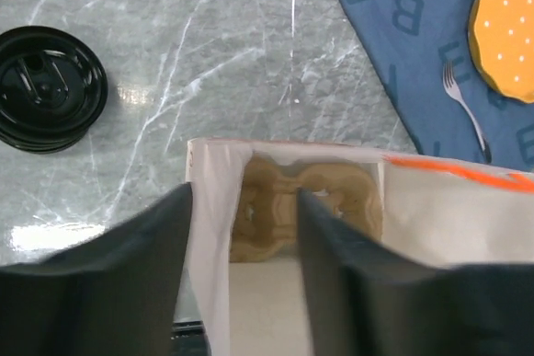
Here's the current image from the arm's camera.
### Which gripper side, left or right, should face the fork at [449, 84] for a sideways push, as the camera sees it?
right

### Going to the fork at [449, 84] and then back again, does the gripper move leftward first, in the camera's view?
no

